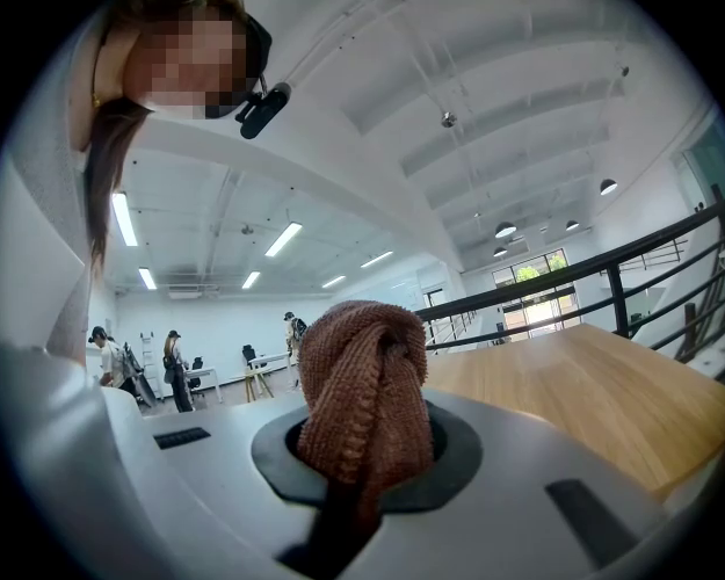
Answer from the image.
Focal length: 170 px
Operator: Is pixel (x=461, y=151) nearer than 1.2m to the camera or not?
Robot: no
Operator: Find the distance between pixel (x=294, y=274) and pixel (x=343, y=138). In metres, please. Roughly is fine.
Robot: 5.8
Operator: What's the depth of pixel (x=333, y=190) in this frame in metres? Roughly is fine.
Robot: 1.4
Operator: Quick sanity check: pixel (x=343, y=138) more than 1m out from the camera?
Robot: yes
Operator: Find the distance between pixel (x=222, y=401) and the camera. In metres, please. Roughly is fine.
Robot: 3.2
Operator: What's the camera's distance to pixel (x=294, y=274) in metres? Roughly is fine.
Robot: 6.8
